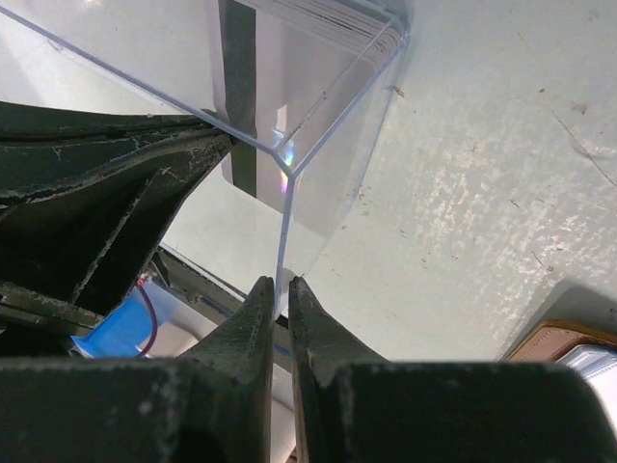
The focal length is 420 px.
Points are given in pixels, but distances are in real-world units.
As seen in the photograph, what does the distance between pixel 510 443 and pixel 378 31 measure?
113mm

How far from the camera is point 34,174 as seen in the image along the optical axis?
9.2 cm

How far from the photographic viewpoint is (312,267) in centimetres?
25.0

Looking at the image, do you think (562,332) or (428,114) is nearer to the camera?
(428,114)

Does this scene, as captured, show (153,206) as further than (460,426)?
Yes

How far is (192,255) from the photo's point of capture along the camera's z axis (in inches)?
14.27

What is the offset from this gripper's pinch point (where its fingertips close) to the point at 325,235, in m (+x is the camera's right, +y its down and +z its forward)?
(0.018, -0.016, 0.063)

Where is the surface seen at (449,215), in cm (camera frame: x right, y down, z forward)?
(5.2, -0.6, 15.8)

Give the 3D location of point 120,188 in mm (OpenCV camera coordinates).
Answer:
(-57, -13, 122)

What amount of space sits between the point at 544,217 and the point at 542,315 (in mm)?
55

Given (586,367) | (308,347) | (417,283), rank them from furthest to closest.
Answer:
(417,283) → (586,367) → (308,347)

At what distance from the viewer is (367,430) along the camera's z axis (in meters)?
0.032

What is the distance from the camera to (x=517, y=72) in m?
0.109

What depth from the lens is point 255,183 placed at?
0.691 feet

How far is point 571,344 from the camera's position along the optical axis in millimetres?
160

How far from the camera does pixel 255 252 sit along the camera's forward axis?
0.280 metres

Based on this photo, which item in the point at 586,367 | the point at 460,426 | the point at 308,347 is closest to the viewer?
the point at 460,426

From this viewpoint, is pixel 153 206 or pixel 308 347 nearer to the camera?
pixel 308 347

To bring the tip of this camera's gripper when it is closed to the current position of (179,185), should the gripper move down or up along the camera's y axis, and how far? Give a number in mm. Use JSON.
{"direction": "up", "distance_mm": 34}

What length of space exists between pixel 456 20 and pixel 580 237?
0.078 meters

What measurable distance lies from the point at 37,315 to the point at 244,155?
11.4cm

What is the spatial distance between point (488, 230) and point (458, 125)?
0.044 metres

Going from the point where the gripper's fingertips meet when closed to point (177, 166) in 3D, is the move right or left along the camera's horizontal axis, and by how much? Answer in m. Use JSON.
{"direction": "left", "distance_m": 0.035}

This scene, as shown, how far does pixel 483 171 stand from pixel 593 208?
0.032 metres

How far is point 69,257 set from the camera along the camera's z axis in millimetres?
121

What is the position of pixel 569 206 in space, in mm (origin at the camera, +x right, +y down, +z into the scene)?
(78, -7, 129)

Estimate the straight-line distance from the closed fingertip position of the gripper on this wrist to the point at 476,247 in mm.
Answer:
76
